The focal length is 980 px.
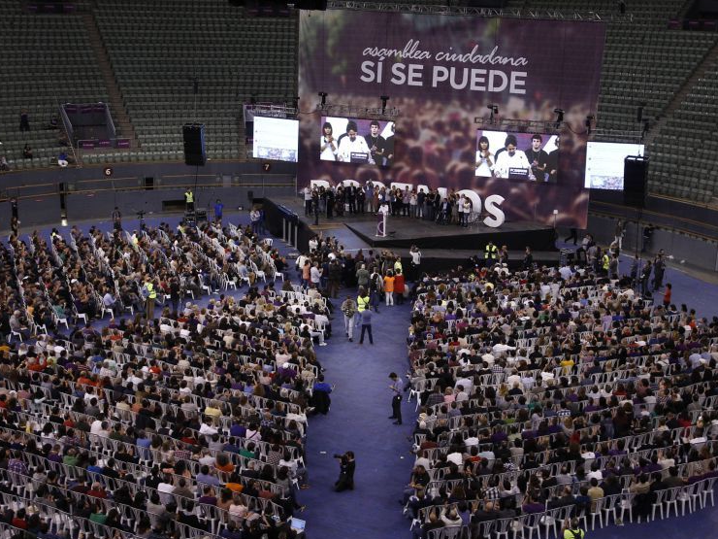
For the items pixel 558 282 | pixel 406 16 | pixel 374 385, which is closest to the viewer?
pixel 374 385

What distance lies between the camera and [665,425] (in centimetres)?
2055

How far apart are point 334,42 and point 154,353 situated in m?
17.8

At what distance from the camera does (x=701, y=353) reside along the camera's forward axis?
962 inches

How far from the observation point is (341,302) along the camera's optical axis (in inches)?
1242

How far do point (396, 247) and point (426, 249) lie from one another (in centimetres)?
109

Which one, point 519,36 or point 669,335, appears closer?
point 669,335

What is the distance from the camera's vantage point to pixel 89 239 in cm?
3373

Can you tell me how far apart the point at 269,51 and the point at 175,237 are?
17.2 meters

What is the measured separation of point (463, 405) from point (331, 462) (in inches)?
122

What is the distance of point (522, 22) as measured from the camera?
35336mm

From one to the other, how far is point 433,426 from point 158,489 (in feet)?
19.6

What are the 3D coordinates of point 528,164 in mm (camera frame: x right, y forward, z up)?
(6354, 36638, 3932)

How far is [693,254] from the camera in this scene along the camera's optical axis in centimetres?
3652

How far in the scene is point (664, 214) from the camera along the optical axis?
3821 cm

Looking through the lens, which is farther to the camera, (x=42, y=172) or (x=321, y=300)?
(x=42, y=172)

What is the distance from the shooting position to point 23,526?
16.6m

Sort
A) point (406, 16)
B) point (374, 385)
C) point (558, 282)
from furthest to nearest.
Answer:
point (406, 16), point (558, 282), point (374, 385)

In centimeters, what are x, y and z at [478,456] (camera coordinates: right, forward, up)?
(231, 1886, -361)

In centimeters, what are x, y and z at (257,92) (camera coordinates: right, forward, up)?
(-484, 4686, 844)

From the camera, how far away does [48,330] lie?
28.3 m

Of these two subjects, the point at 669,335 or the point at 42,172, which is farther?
the point at 42,172

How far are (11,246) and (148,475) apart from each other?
59.0 feet
